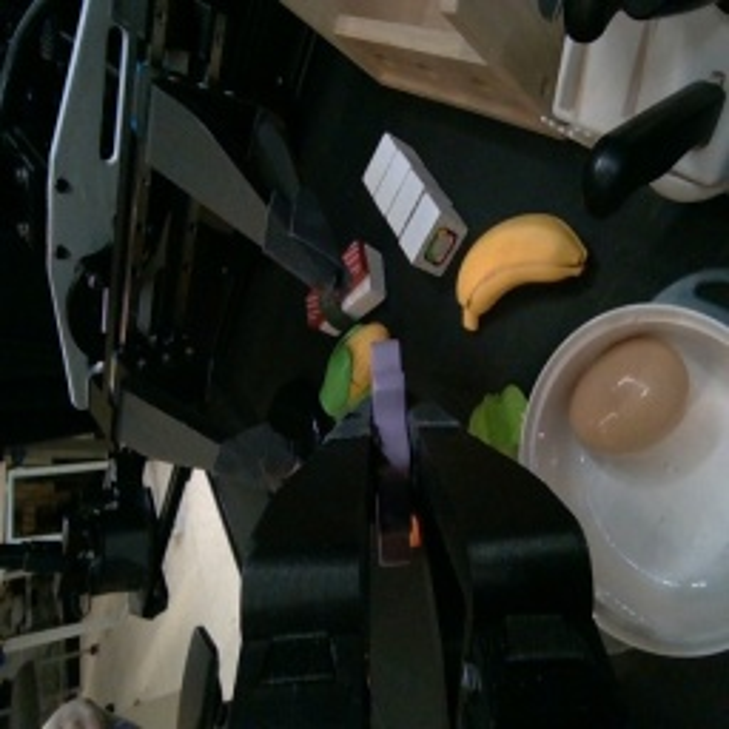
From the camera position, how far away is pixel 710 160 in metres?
0.15

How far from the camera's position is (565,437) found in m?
0.25

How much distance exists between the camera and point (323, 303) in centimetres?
42.0

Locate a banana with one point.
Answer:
(525,266)

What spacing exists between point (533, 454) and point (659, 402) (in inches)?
2.48

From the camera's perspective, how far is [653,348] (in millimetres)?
218

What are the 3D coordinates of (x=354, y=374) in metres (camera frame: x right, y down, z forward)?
(-0.011, 0.008, 0.386)

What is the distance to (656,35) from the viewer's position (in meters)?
0.15

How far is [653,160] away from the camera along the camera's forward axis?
0.440ft

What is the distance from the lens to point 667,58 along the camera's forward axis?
0.501ft

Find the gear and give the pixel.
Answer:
(391, 400)

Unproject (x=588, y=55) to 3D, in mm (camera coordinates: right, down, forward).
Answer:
(88, -91, 176)

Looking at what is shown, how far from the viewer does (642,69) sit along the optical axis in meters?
0.16
